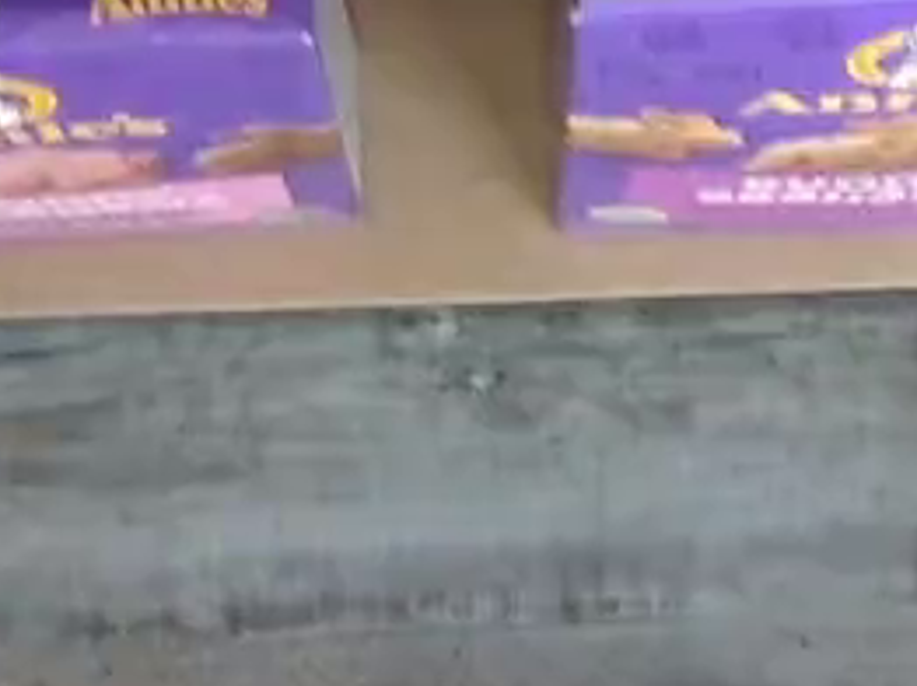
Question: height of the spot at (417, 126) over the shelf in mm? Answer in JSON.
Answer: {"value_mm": 0}

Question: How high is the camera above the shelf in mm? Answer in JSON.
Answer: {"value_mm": 559}

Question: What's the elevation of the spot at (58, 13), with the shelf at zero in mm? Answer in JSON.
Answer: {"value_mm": 201}

